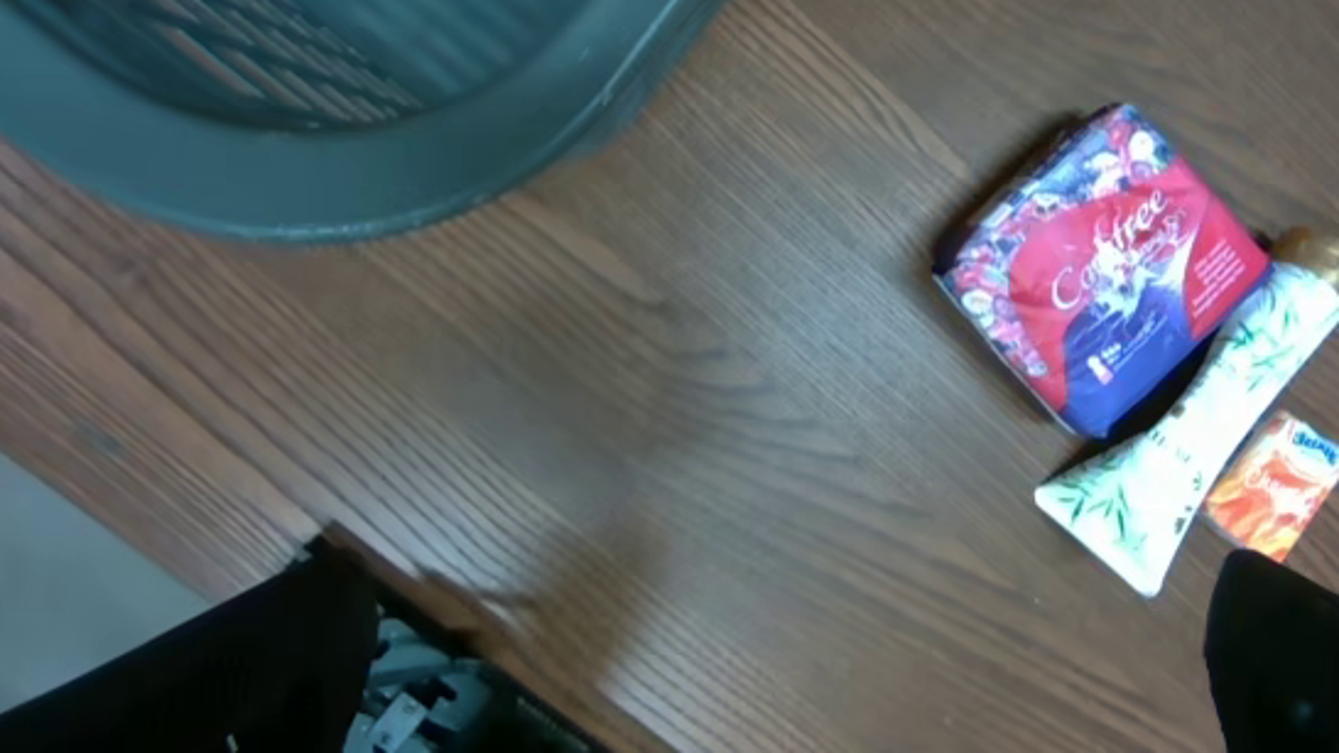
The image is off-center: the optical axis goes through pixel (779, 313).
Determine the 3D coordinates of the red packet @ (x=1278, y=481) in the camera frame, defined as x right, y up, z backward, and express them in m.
(0.269, -0.091, -0.426)
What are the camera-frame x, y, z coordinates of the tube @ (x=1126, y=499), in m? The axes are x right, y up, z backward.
(0.177, -0.094, -0.404)
